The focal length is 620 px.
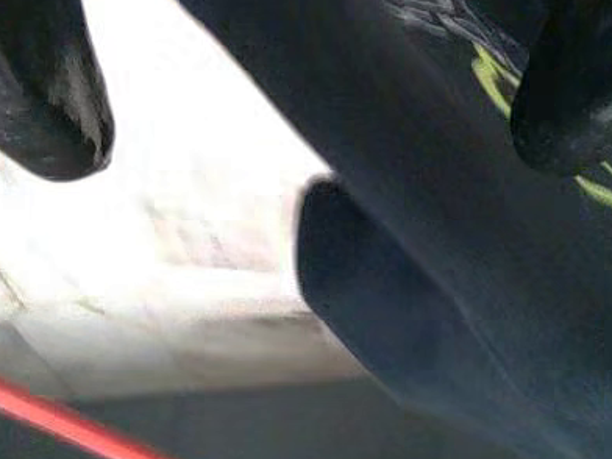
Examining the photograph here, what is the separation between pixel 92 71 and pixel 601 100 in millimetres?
70

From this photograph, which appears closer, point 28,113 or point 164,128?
point 28,113

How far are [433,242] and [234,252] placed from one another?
3.169 ft

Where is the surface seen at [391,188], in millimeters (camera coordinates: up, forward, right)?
(7, 104, 14)

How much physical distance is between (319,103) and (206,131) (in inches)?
32.79

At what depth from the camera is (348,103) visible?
0.328 feet

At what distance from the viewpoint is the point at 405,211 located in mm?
105

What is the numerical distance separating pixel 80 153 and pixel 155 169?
34.90 inches

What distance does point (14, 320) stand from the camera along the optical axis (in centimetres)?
114.2

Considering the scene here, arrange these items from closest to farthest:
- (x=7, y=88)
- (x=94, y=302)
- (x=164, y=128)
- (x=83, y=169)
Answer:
(x=7, y=88) < (x=83, y=169) < (x=164, y=128) < (x=94, y=302)

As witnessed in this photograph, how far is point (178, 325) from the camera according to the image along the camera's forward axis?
1173 mm

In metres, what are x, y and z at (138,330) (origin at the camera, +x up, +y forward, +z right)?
(-0.189, 1.174, -0.316)

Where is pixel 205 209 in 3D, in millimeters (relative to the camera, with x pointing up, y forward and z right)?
(32, 1001, -162)

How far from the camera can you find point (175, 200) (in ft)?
3.241

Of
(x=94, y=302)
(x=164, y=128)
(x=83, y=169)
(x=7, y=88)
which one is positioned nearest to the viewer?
(x=7, y=88)

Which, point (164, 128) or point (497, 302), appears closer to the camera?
point (497, 302)

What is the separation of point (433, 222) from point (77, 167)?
0.057 metres

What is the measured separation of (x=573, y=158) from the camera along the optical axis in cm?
9.2

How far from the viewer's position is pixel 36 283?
42.72 inches

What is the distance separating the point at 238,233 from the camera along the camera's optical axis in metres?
1.036

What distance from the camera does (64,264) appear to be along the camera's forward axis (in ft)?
3.478

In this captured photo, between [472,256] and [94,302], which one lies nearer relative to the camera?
[472,256]

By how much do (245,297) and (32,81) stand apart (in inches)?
42.36
